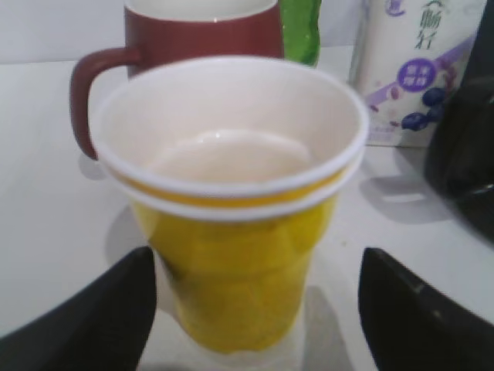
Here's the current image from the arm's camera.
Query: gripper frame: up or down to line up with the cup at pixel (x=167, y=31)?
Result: Up
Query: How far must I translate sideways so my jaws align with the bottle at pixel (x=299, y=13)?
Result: 1.3 inches to the right
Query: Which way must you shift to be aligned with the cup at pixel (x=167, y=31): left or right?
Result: Left
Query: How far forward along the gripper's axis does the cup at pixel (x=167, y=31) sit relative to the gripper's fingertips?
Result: Approx. 3.2 inches
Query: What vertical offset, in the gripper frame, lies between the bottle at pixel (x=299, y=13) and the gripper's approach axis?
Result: 3.2 inches up
